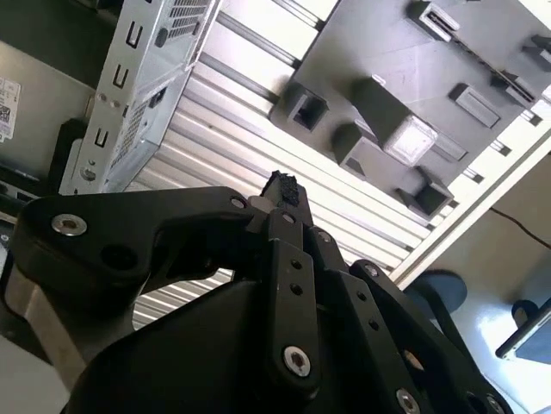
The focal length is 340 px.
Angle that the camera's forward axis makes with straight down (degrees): 32
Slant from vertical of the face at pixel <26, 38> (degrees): 0
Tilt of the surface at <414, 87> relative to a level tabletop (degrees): 2
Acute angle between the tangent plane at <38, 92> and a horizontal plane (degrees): 2
